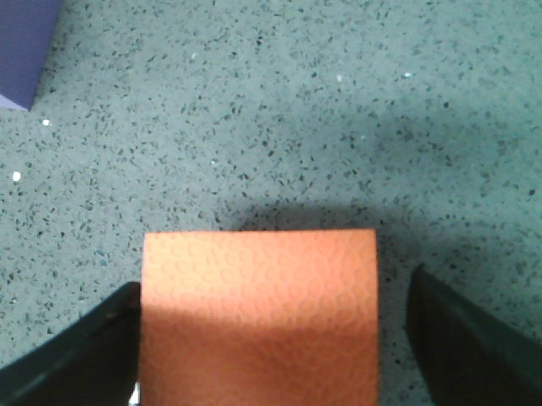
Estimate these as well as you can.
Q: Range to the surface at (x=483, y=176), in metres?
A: 0.161
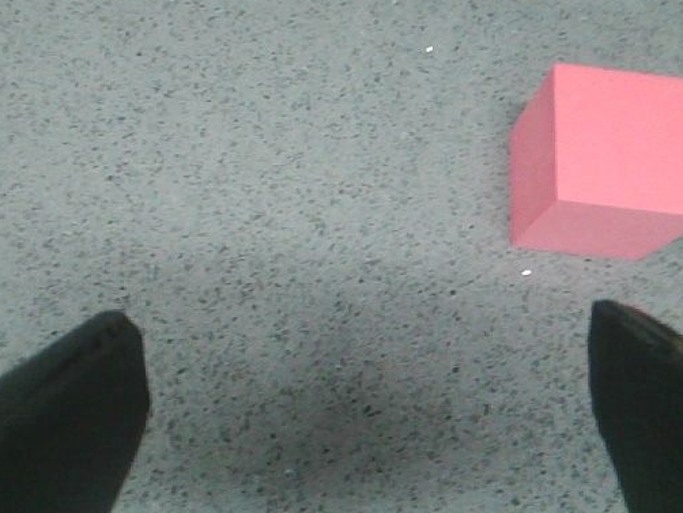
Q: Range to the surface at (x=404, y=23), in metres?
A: 0.336
